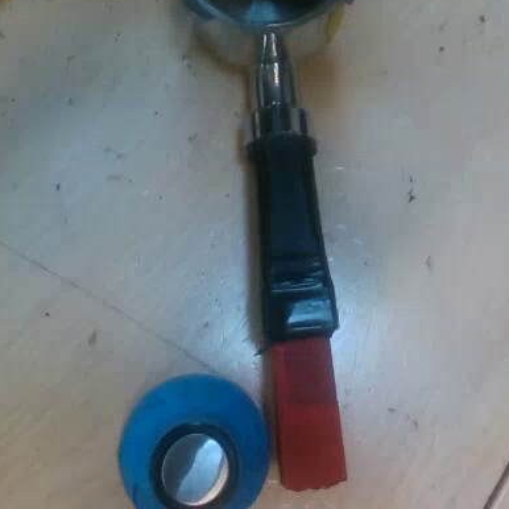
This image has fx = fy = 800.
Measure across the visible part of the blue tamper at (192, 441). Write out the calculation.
True span: about 4.8 cm
Edge pixels: (120, 441), (267, 441)
Apparent span = 267 - 120 = 147 px
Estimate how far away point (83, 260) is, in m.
0.29
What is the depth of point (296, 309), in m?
0.27
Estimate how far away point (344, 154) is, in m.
0.31
